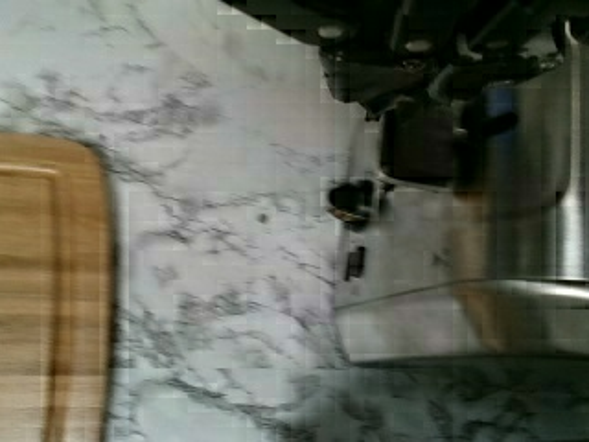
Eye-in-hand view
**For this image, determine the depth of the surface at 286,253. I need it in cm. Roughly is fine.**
Approximately 34cm.

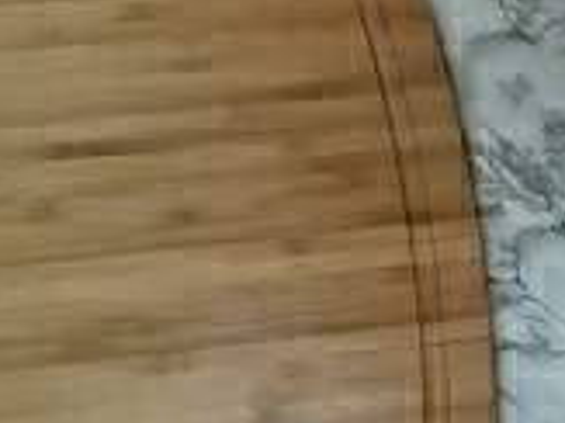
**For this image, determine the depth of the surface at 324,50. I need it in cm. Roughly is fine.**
Approximately 41cm.

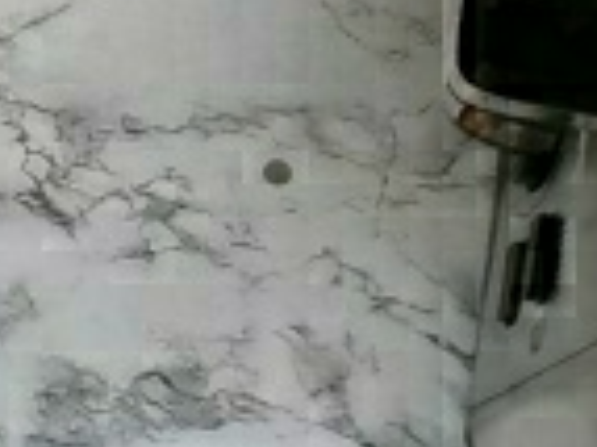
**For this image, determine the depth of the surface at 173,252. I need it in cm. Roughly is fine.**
Approximately 27cm.

